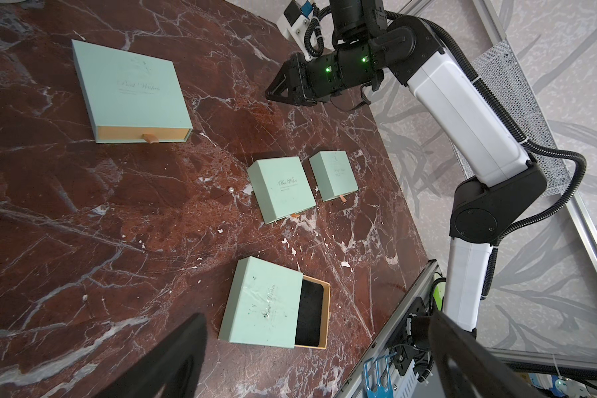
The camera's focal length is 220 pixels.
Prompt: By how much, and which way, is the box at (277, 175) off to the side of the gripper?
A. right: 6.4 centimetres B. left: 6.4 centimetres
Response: B

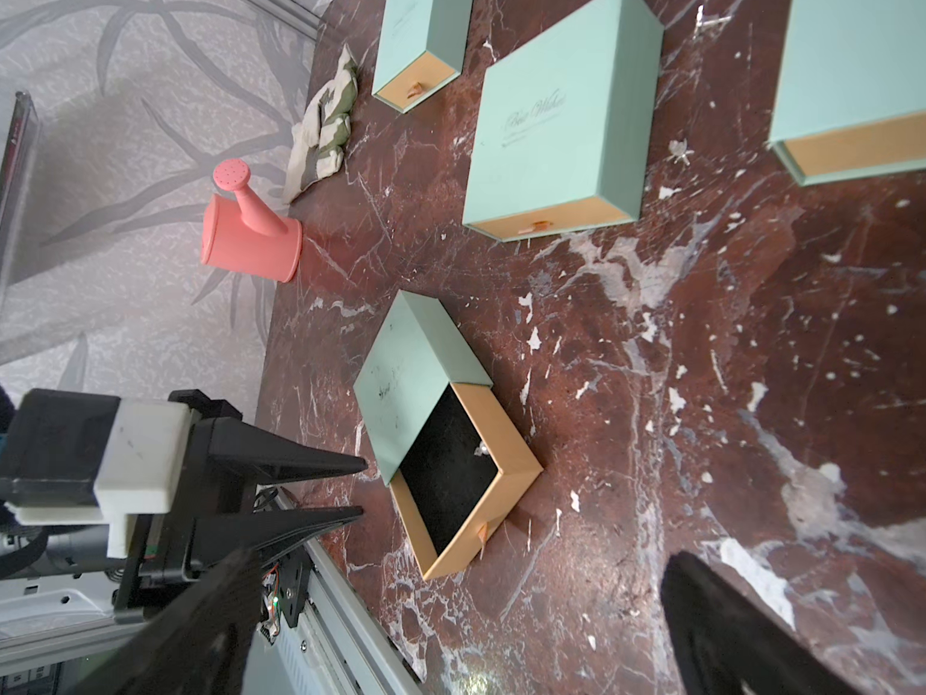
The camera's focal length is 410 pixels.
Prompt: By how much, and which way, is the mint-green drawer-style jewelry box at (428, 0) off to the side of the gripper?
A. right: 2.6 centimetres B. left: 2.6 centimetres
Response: B

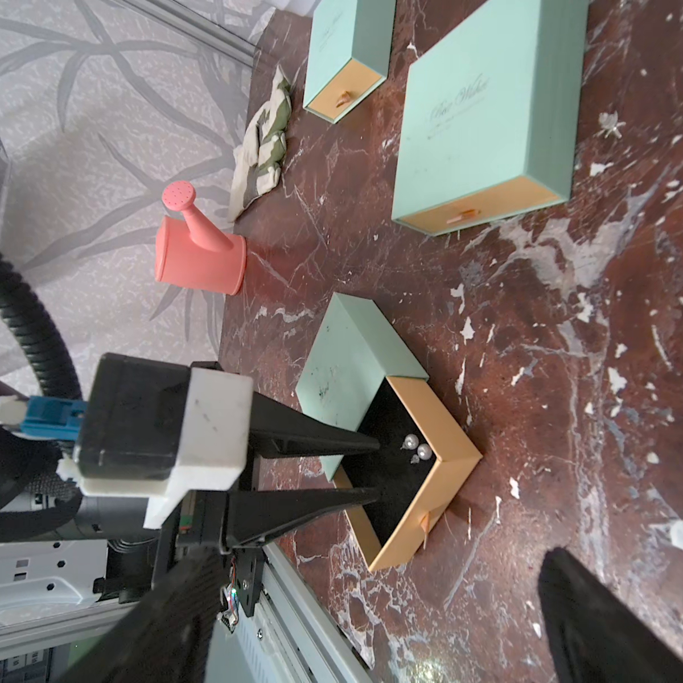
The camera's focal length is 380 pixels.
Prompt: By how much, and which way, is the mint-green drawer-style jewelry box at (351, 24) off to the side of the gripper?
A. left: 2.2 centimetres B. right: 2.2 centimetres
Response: A

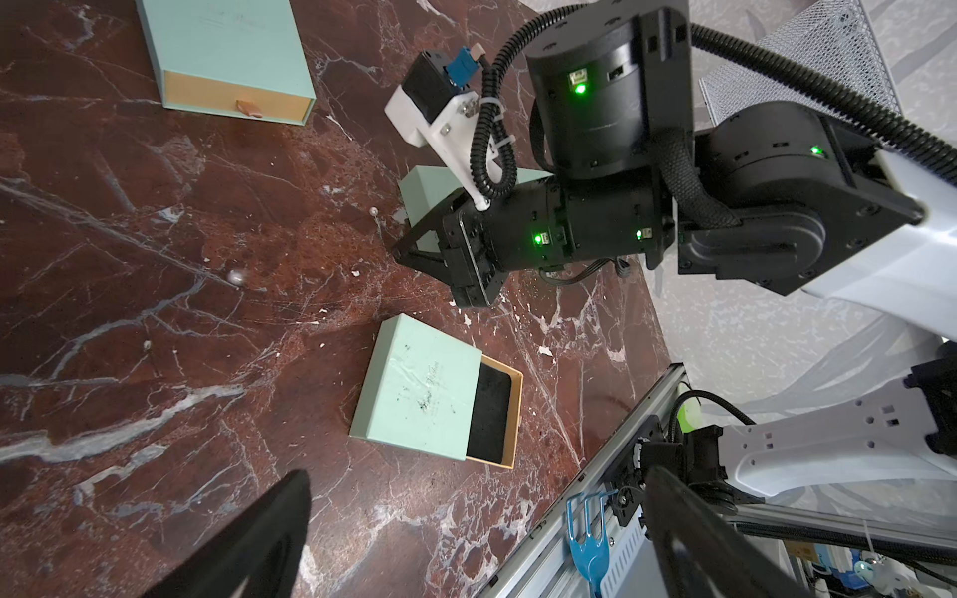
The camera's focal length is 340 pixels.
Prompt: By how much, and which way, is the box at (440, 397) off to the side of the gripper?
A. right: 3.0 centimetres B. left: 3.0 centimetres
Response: B

